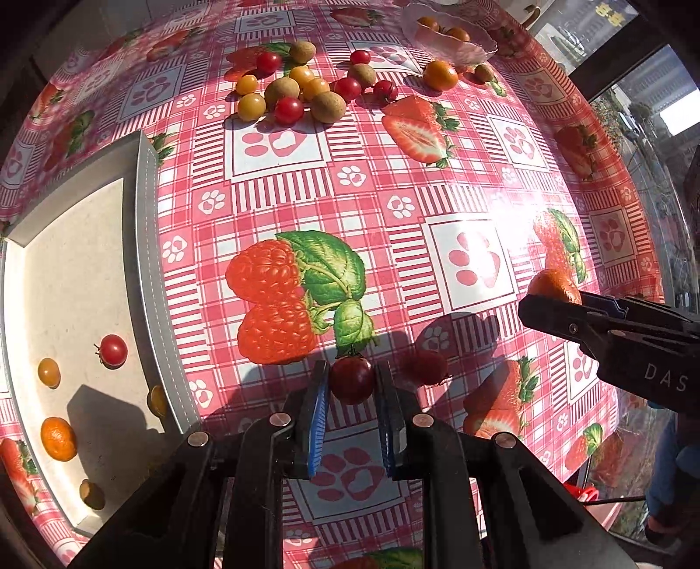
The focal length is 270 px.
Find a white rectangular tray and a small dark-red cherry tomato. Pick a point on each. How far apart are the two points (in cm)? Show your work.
White rectangular tray: pixel (145, 244), depth ≈ 12.3 cm
Small dark-red cherry tomato: pixel (351, 379), depth ≈ 11.1 cm
Offset in the image plane ≈ 13.8 cm
Depth offset = 12.3 − 11.1 = 1.2 cm
Distance = √(offset in the image plane² + depth offset²) = √(13.8² + 1.2²) = 13.9 cm
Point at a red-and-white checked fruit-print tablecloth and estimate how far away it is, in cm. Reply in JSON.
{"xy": [362, 192], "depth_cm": 17.7}
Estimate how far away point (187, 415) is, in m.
0.122
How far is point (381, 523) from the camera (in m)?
0.147
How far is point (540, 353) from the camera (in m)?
0.189
